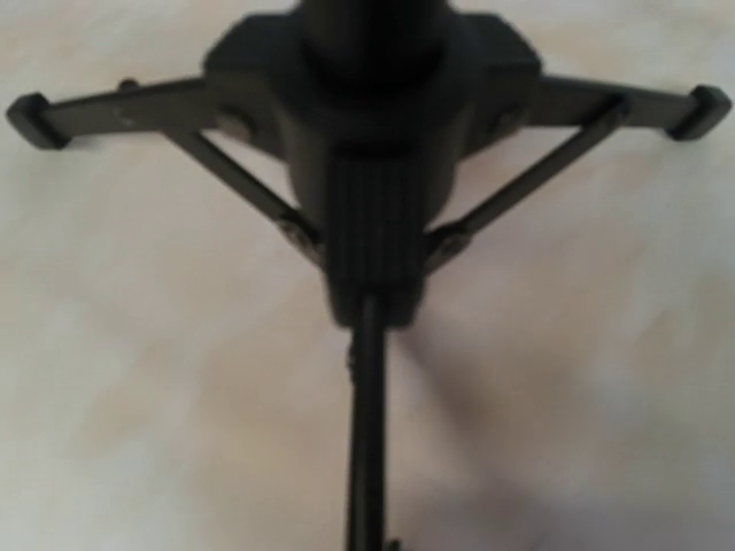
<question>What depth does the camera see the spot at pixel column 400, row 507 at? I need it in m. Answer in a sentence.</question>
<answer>The distance from the camera to the spot at pixel column 400, row 507 is 0.113 metres.</answer>
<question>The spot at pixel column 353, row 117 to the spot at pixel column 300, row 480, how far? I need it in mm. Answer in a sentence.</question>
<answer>In the real scene, the spot at pixel column 353, row 117 and the spot at pixel column 300, row 480 are separated by 79 millimetres, point to point.</answer>
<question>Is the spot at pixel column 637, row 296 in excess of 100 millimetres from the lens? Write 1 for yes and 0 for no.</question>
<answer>1</answer>
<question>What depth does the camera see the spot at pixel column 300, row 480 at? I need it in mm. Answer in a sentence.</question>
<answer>The spot at pixel column 300, row 480 has a depth from the camera of 116 millimetres.</answer>
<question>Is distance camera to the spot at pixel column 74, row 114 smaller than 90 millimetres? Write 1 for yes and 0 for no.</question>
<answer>0</answer>
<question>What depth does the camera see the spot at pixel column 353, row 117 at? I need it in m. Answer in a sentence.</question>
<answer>From where the picture was taken, the spot at pixel column 353, row 117 is about 0.065 metres away.</answer>
